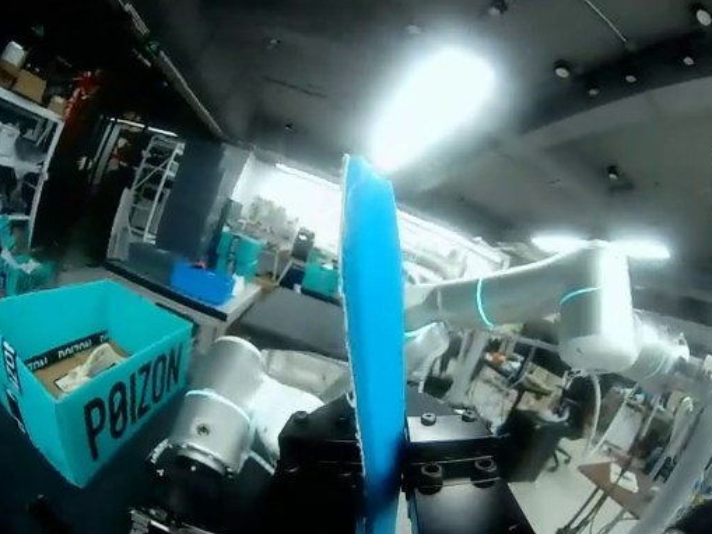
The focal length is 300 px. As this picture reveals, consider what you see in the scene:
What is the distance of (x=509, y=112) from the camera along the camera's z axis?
232.5 cm

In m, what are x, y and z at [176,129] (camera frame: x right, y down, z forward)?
(-2.921, -2.213, 3.759)

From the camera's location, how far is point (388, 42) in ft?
6.82

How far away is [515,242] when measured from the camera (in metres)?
4.83

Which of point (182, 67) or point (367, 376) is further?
point (182, 67)

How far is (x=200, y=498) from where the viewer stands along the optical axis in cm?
20.7

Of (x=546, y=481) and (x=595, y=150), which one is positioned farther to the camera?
(x=595, y=150)

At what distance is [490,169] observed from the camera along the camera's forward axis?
137.03 inches

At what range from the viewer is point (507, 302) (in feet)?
1.52

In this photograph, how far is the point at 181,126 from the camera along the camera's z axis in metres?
3.83

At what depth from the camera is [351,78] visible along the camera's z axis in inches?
107.95

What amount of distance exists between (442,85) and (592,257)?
2296 mm

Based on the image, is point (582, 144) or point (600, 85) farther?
point (582, 144)

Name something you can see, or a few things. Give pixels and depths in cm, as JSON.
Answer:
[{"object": "insole", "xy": [371, 397], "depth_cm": 6.7}]

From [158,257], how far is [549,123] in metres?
3.06

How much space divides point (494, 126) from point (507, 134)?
0.17 metres

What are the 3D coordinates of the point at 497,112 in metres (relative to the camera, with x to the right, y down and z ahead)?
(1.371, -1.561, 2.420)

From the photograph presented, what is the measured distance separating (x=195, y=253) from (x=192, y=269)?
0.35m
